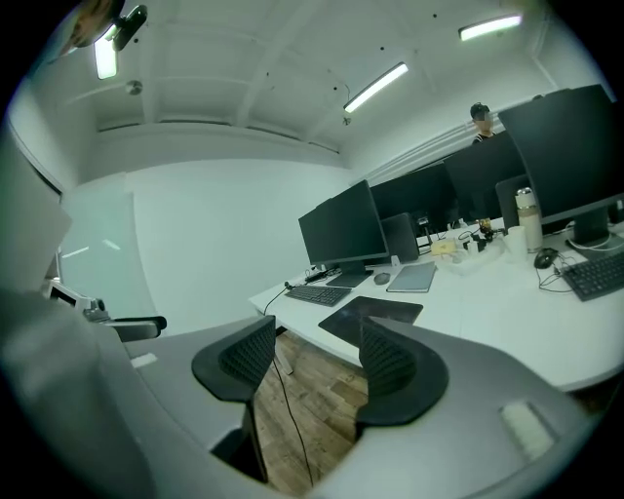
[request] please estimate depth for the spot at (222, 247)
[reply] roughly 153.6 cm
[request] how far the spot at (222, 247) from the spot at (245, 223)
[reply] roughly 41.3 cm
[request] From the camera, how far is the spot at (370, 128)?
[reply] roughly 281.4 cm
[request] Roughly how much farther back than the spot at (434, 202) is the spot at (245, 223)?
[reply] roughly 106.0 cm
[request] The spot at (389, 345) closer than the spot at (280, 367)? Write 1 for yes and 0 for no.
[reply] 1
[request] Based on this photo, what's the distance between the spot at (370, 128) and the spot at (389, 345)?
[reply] roughly 419.0 cm
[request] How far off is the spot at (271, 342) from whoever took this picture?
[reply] roughly 9.8 cm
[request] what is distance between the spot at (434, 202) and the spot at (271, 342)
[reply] roughly 101.2 cm
